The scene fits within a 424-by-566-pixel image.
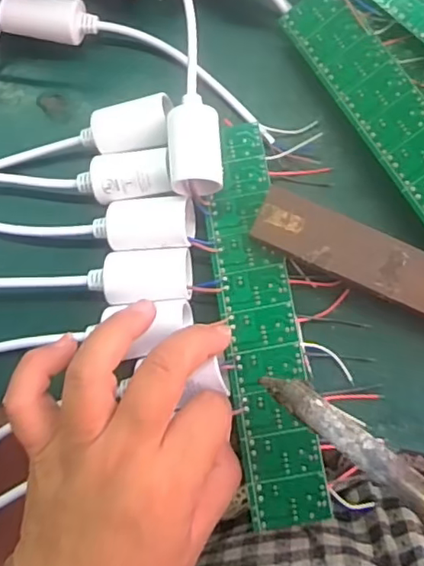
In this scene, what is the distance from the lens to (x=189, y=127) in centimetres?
29.3

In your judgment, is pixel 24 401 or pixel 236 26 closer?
pixel 24 401

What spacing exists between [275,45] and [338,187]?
0.099 m

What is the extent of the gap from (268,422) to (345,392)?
4.4 centimetres

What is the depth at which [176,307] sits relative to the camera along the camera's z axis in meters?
0.299

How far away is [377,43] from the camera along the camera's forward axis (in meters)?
0.281

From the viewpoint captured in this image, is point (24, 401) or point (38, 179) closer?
point (24, 401)

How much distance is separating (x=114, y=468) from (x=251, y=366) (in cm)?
8.7

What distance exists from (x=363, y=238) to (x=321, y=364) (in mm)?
72

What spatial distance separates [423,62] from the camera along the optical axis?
0.941 feet

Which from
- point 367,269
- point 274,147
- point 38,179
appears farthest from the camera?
point 38,179

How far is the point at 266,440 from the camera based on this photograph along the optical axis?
0.988 feet

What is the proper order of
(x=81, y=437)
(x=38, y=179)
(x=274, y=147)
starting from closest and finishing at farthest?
(x=81, y=437) < (x=274, y=147) < (x=38, y=179)

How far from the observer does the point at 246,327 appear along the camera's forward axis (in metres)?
0.305

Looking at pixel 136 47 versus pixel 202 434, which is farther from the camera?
pixel 136 47

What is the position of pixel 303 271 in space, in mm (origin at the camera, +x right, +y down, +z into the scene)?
(51, -7, 314)

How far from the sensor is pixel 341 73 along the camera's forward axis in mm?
292

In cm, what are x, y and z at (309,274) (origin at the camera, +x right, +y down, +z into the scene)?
(5.5, -0.5, 31.4)

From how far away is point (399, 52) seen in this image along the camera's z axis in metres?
0.291

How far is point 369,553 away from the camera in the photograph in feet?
1.090

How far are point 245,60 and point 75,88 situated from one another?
107 mm

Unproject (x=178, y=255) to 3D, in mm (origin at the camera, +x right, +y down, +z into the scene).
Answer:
(-17, -16, 303)
